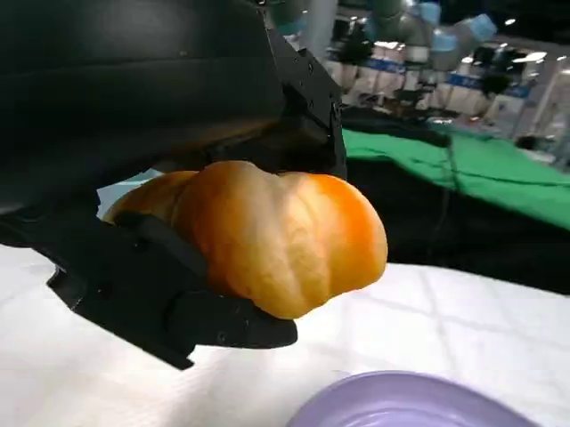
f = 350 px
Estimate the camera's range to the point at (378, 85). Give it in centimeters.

341.5

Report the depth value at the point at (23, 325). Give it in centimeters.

24.8

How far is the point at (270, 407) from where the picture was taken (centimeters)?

22.3

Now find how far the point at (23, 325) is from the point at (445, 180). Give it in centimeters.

58.8

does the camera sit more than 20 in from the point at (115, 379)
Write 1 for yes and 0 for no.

0

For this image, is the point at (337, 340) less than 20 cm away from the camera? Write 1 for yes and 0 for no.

0

